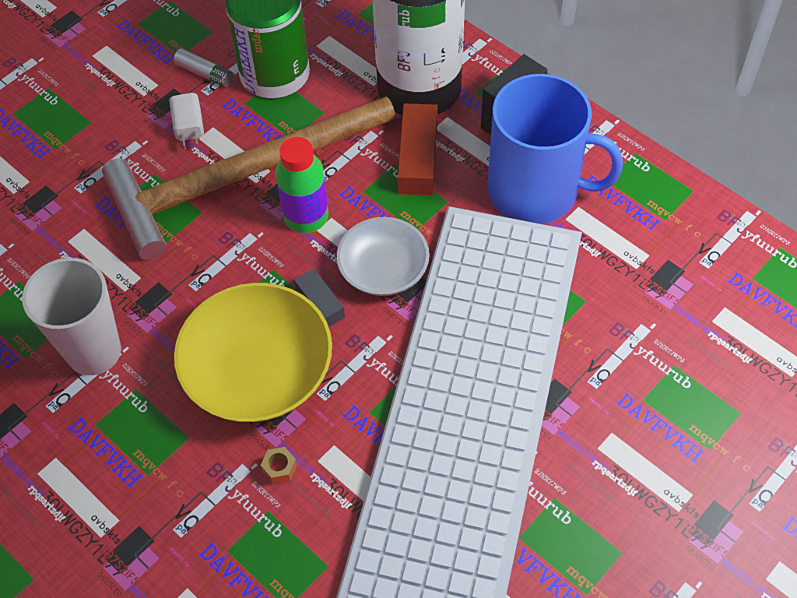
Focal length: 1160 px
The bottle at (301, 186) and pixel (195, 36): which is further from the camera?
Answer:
Pixel (195, 36)
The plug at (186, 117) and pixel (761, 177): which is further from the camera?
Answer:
Pixel (761, 177)
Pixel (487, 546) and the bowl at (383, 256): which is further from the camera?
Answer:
The bowl at (383, 256)
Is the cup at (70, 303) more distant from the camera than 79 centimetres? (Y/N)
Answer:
Y
